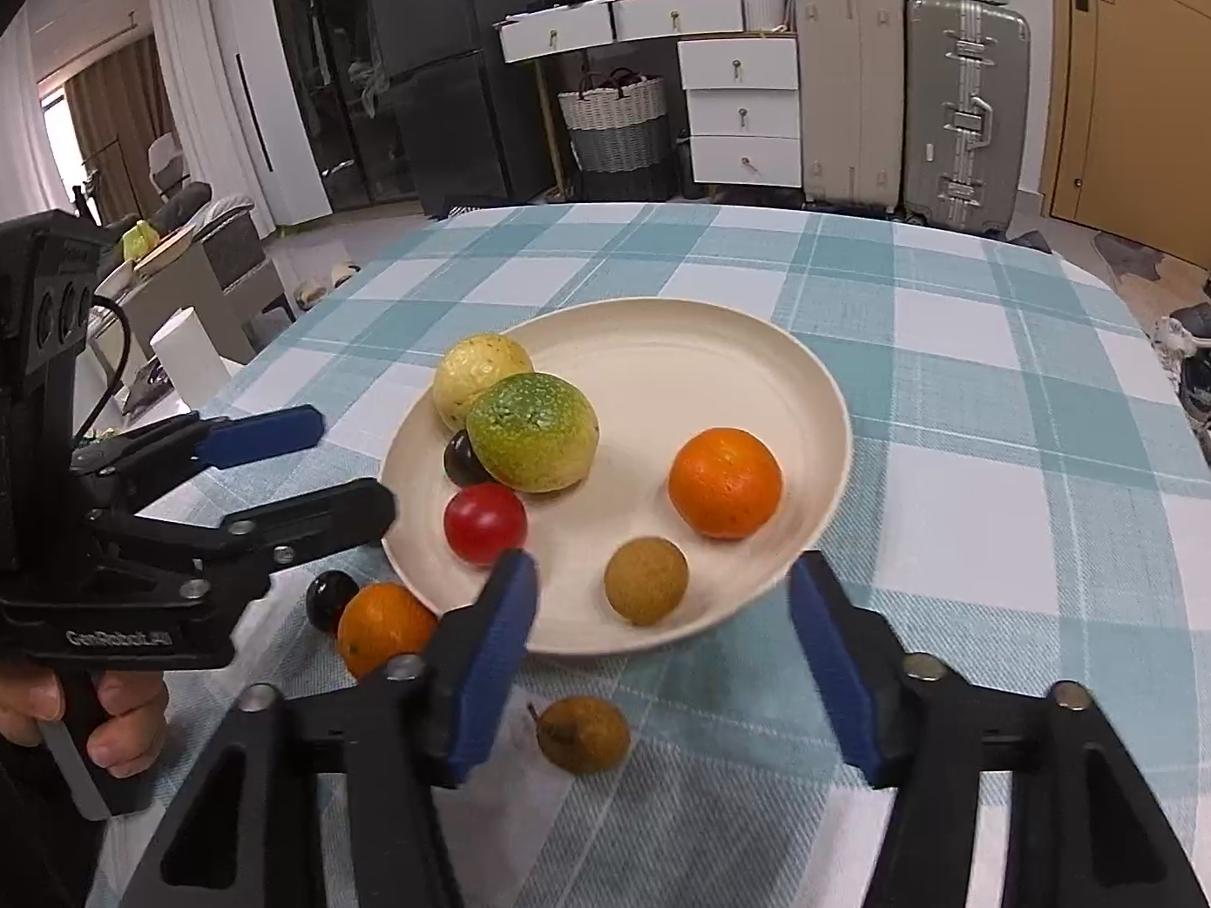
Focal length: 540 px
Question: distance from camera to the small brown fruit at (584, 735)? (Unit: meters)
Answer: roughly 0.129 meters

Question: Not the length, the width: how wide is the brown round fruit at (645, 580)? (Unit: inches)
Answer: roughly 1.1 inches

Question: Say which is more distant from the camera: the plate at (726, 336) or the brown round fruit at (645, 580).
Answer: the plate

